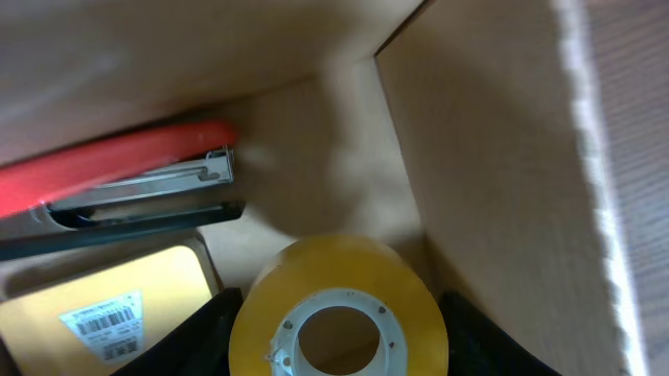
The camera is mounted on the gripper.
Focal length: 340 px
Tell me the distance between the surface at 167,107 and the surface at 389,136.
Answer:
~8.9 cm
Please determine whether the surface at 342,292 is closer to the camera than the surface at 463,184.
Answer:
yes
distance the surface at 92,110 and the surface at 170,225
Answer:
~5.3 cm
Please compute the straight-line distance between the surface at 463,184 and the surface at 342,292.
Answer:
~5.6 cm
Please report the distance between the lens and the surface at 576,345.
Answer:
~8.0 cm
